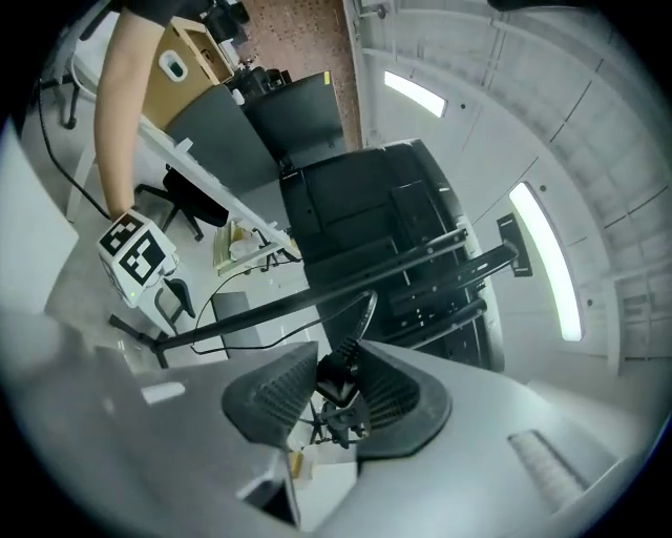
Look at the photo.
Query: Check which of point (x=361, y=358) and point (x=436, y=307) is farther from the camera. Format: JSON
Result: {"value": "point (x=436, y=307)"}
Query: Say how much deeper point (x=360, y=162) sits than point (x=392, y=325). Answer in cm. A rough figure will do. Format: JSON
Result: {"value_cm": 10}
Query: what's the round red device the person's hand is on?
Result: it's not round or red, it's a boxy white device with black and white square markers on it.
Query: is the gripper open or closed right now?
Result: looks partly open, with a gap between the fingers
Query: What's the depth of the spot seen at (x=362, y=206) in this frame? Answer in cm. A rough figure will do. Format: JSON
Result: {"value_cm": 54}
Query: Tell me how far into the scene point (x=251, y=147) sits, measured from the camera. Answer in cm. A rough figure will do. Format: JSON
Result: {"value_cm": 45}
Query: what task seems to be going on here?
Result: it's not clear, but someone is holding a device with black and white markers in an office-like room, maybe another gripper for a demo or calibration.
